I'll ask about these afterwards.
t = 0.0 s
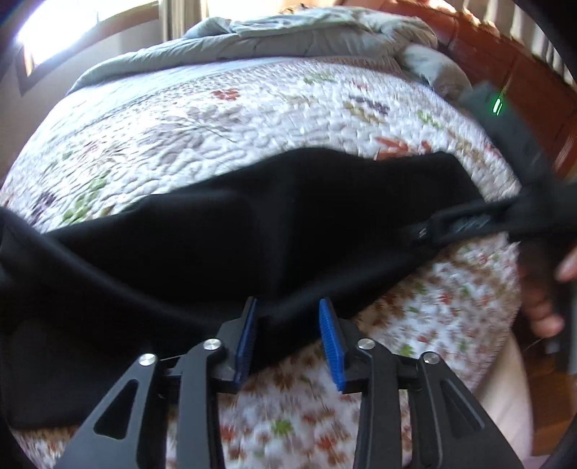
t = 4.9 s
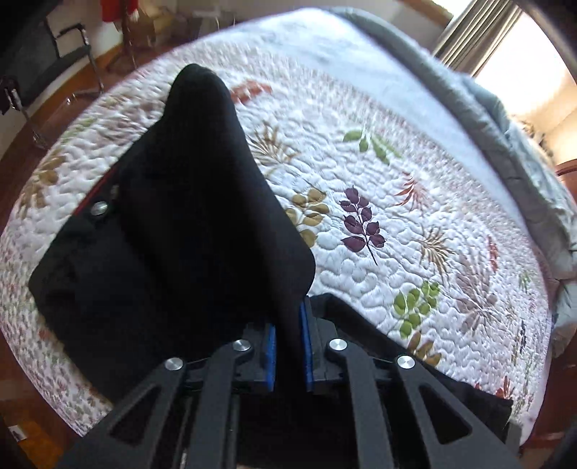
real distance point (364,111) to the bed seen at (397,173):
16.1 cm
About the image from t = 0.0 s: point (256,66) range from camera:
48.0 cm
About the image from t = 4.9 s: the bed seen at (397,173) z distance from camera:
31.6 cm
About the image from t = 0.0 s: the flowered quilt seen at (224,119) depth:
26.4 cm
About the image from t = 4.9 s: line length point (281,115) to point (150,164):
21.2 cm
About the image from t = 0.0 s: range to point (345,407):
10.9 cm
